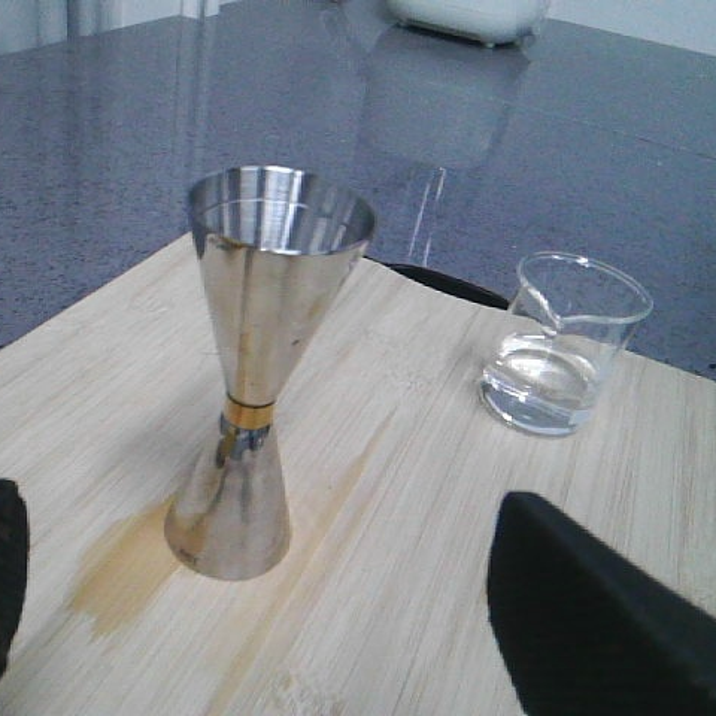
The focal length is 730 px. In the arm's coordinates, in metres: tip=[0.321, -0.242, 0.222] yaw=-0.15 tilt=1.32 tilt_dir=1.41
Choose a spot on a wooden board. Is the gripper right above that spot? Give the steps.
Wooden board: pixel (94, 410)
Going straight down, the gripper lands: below the image
Gap right in the image ~ -0.054 m
Gap up in the image ~ 0.128 m
Image right, in the arm's axes = (cos(yaw), sin(yaw)) = (cos(-0.15), sin(-0.15)) = (0.989, -0.149)
Image up, in the arm's axes = (-sin(yaw), cos(yaw)) = (0.149, 0.989)
Move = gap right * image right + gap up * image up = -0.054 * (0.989, -0.149) + 0.128 * (0.149, 0.989) = (-0.034, 0.135) m
Target = tip + move = (0.321, -0.242) + (-0.034, 0.135) = (0.287, -0.107) m
Length of the move = sqrt((-0.034)**2 + 0.135**2) = 0.139 m
Lined up (within 0.02 m)? 0.139 >= 0.02, so no
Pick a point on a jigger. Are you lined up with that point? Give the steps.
Jigger: pixel (281, 234)
Going straight down, the gripper lands: below the image
Gap right in the image ~ 0.003 m
Gap up in the image ~ 0.092 m
Image right, in the arm's axes = (cos(yaw), sin(yaw)) = (cos(-0.15), sin(-0.15)) = (0.989, -0.149)
Image up, in the arm's axes = (-sin(yaw), cos(yaw)) = (0.149, 0.989)
Move = gap right * image right + gap up * image up = 0.003 * (0.989, -0.149) + 0.092 * (0.149, 0.989) = (0.017, 0.091) m
Target = tip + move = (0.321, -0.242) + (0.017, 0.091) = (0.338, -0.151) m
Length of the move = sqrt(0.017**2 + 0.091**2) = 0.093 m
Lined up (within 0.02 m)? 0.093 >= 0.02, so no
